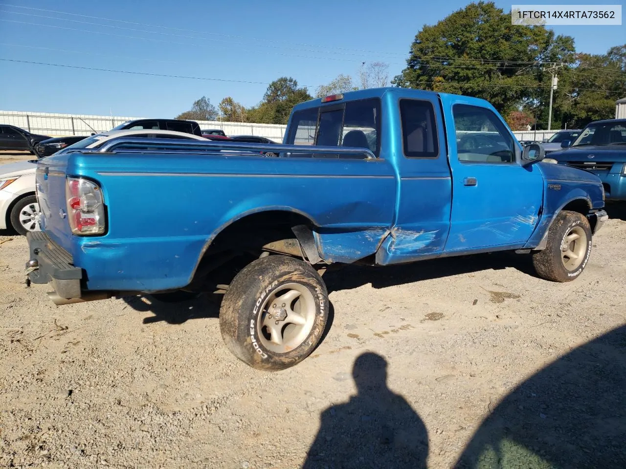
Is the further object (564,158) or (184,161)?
(564,158)

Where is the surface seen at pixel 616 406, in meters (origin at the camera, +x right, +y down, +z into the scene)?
(1.93, 1.09, 2.88)

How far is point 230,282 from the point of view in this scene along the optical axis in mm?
3643

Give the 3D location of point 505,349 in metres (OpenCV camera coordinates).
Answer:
(1.56, 0.93, 3.68)

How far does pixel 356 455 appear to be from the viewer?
96.2 inches

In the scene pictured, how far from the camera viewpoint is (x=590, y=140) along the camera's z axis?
9.96 meters

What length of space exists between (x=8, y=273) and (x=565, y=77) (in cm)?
5924

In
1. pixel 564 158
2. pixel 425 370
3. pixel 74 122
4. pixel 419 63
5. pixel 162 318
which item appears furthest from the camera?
pixel 419 63

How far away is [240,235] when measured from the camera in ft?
11.3

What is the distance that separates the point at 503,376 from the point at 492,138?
2.48 m

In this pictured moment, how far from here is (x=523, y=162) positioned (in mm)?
4664

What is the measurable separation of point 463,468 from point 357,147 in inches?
101

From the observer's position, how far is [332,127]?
4.46m

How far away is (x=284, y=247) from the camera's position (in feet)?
11.8

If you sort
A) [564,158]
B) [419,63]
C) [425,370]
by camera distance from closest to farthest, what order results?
[425,370] → [564,158] → [419,63]

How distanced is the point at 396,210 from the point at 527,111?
205 feet

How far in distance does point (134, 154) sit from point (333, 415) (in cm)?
199

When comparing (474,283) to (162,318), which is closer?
(162,318)

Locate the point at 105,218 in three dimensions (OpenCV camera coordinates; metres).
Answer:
(-1.17, -0.09, 2.57)

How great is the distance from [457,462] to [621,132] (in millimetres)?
9656

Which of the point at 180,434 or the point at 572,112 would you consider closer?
the point at 180,434

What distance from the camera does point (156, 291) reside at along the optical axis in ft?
9.61

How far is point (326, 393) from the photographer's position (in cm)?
304
